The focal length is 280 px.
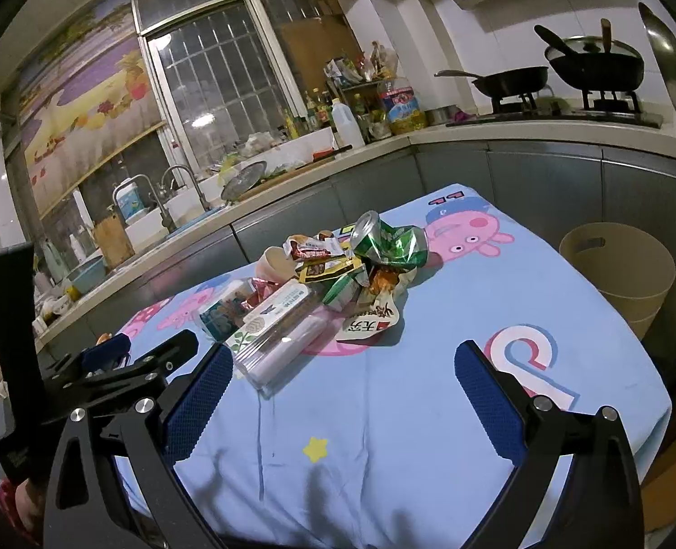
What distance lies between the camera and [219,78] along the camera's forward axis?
4.260 ft

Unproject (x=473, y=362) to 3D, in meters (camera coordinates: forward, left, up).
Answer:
(0.093, -0.051, -0.034)

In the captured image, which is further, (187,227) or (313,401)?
(187,227)

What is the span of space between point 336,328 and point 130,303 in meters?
0.927

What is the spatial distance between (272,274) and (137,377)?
34.3 centimetres

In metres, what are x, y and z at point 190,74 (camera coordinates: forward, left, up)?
(1.210, 0.931, 1.238)

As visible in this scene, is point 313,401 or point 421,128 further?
point 421,128

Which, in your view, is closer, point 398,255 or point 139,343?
point 398,255

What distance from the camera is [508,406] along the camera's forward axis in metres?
0.066

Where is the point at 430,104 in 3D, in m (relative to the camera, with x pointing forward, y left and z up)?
(1.222, -0.489, 0.907)

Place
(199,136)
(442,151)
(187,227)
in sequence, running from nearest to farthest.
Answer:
(442,151) → (187,227) → (199,136)

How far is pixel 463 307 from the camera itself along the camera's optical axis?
29.6 centimetres

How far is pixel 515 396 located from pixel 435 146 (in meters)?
1.011

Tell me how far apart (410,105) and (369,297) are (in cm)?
115.1

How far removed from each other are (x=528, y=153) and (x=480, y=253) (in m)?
0.451

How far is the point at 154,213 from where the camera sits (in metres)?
1.203

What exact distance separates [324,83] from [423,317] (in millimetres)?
1580

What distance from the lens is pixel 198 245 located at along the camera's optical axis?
0.870 meters

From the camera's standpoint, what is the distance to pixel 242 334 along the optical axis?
303mm

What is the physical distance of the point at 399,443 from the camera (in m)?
0.198

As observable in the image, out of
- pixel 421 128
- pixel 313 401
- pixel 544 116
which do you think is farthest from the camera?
pixel 421 128

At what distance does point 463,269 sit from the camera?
34.8cm

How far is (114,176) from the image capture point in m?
1.167
